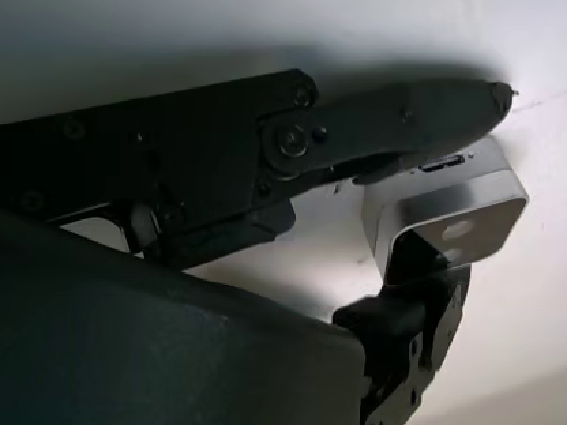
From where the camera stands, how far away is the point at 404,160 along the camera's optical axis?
105 millimetres

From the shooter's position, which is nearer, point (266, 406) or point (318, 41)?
point (266, 406)

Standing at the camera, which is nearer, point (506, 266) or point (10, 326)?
point (10, 326)

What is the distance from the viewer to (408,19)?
0.104 meters

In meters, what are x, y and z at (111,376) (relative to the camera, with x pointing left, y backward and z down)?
(0.018, -0.059, 0.017)

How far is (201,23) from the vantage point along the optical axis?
0.095 metres

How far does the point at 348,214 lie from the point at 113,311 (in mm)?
114

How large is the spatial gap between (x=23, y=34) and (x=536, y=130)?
13.2 centimetres

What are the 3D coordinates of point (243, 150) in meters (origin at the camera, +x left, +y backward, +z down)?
(0.006, -0.088, -0.010)

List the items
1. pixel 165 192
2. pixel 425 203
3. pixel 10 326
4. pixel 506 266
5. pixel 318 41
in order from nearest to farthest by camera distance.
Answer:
pixel 10 326 → pixel 165 192 → pixel 318 41 → pixel 425 203 → pixel 506 266

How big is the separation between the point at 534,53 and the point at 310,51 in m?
0.057

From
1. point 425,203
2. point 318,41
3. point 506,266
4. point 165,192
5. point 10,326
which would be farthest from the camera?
point 506,266

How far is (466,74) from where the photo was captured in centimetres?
12.2

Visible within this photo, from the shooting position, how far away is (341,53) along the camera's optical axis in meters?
0.108

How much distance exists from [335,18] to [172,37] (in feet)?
0.100

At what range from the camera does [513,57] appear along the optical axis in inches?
4.79

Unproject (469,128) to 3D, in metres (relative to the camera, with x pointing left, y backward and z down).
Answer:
(-0.039, -0.108, -0.017)

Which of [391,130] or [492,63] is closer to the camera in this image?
[391,130]

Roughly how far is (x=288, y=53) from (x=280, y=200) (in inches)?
1.24

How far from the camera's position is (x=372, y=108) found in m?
0.099

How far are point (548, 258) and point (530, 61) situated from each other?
0.527 ft

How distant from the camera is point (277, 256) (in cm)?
17.2

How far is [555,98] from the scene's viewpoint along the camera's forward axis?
0.140 m
